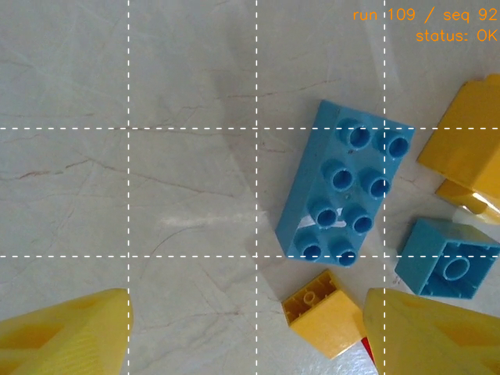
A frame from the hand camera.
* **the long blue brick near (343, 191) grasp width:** 1.4 inches
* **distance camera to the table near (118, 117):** 4.5 inches
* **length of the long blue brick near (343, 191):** 2.3 inches
